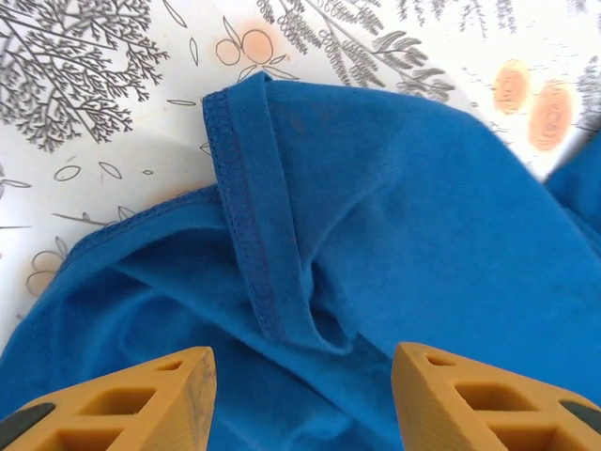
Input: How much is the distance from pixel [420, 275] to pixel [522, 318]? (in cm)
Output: Roughly 5.8cm in a straight line.
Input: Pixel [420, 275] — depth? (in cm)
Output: Looks like 13.1cm.
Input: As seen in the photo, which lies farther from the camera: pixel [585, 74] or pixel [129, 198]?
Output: Farther: pixel [585, 74]
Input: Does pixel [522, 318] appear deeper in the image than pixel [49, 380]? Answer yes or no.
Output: yes
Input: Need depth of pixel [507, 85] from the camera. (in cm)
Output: 18.9cm, roughly.
